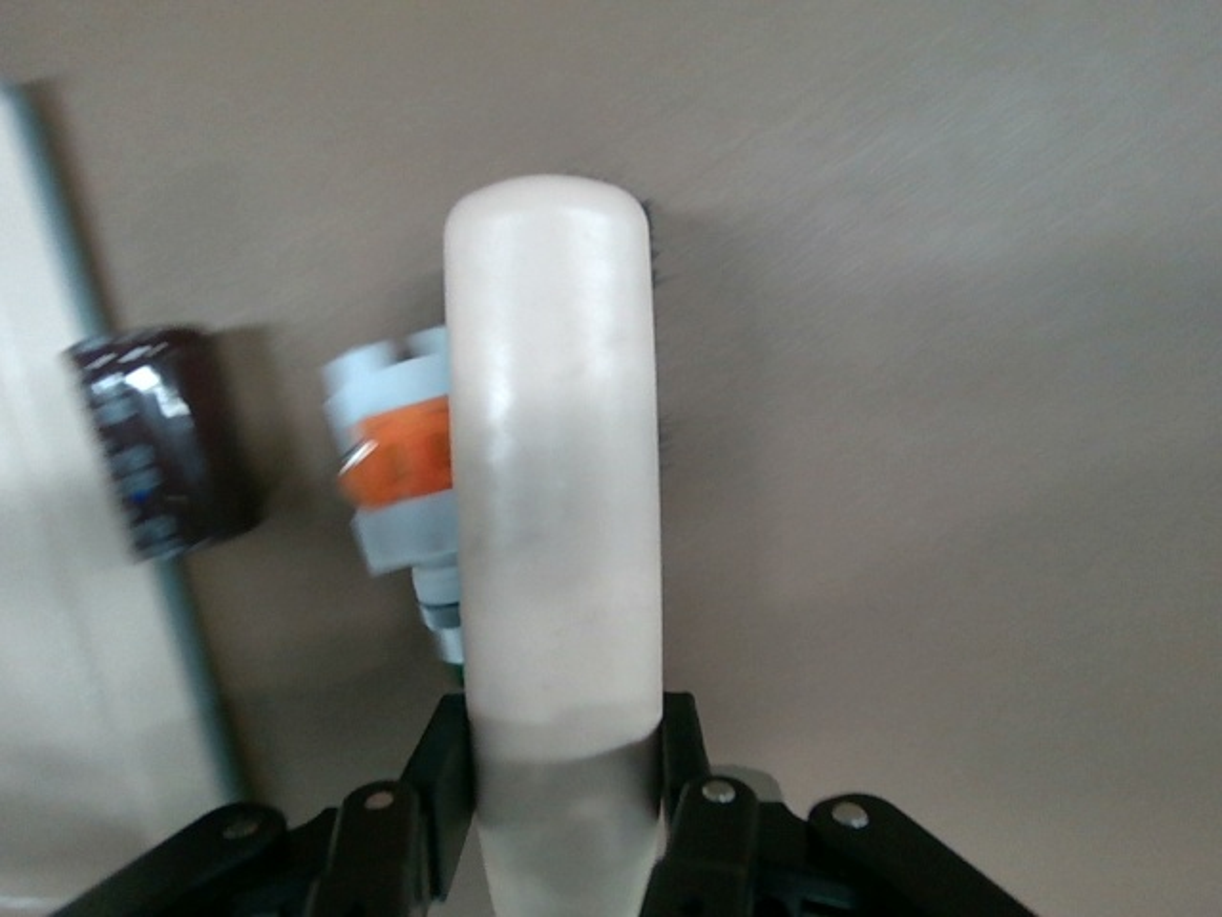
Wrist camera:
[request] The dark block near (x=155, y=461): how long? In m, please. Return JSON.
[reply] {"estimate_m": 0.050}
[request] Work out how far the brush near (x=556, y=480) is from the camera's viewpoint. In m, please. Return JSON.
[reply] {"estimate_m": 0.131}
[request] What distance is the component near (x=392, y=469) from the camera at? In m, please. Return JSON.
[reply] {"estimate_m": 0.156}
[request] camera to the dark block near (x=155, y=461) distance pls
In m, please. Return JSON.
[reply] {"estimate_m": 0.167}
